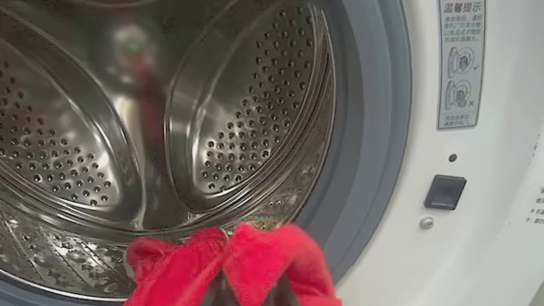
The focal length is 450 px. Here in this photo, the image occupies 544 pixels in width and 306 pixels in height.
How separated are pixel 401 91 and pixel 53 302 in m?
0.265

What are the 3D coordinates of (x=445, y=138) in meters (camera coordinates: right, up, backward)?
(0.097, 0.007, -0.261)

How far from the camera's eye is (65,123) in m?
0.534

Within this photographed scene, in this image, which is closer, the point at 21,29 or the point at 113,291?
the point at 113,291

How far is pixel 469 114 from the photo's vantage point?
0.258 m

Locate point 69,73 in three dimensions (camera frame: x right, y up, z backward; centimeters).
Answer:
(-23.4, 9.2, -52.3)

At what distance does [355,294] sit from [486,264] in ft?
0.274

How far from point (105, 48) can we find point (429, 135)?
1.323ft

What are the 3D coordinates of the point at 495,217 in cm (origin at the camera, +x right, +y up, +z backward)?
(13.6, -4.0, -27.7)

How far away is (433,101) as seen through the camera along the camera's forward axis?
250 millimetres

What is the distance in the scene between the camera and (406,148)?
260mm

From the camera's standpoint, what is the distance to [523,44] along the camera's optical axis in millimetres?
241

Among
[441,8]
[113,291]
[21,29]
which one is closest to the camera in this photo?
[441,8]

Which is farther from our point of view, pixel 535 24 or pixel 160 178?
pixel 160 178

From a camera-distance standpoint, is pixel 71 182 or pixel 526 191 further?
pixel 71 182

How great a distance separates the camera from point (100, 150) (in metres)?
0.561

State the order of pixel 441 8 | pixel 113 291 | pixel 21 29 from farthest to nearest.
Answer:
pixel 21 29 > pixel 113 291 > pixel 441 8

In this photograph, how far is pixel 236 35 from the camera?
1.689ft

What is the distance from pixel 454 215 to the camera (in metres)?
0.283

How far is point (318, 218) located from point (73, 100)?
377 mm

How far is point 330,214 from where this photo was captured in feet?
0.903

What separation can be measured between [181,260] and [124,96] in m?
0.315

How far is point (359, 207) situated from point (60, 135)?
41.1 cm
